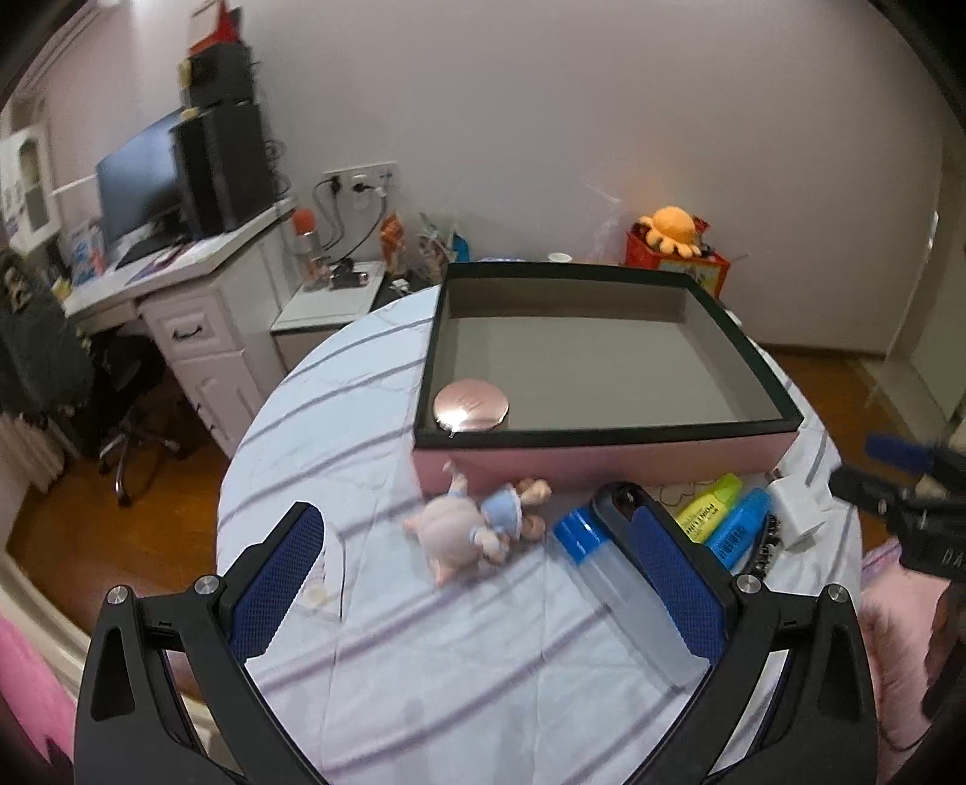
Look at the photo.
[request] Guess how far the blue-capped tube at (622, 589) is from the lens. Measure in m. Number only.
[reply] 0.176
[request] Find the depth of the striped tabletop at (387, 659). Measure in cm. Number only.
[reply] 15.4
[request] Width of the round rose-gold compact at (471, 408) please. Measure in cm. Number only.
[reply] 4.5
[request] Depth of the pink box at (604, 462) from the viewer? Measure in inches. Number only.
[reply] 8.3
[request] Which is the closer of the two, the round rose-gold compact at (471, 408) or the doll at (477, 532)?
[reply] doll
